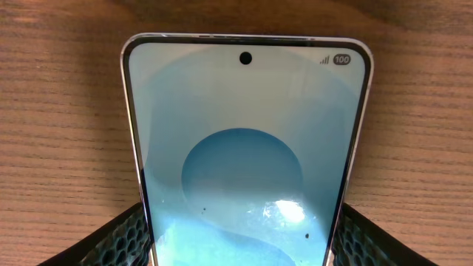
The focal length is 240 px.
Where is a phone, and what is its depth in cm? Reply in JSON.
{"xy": [245, 102], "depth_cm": 7.0}
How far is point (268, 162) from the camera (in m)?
0.077
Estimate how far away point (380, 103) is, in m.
0.078
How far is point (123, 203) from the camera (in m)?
0.094
